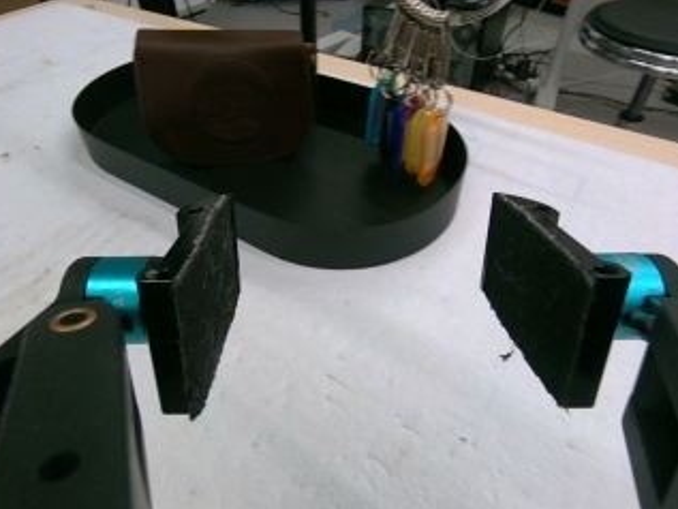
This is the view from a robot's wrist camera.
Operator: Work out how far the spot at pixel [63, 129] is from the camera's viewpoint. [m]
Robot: 0.362 metres
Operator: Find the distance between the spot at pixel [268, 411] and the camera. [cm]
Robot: 19.5 centimetres
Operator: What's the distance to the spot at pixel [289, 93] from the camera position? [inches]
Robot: 11.6 inches
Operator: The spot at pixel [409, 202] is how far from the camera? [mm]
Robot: 293 millimetres
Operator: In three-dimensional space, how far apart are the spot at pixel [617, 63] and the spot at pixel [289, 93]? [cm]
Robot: 81.6 centimetres
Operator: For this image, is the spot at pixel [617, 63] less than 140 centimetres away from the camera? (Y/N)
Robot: Y
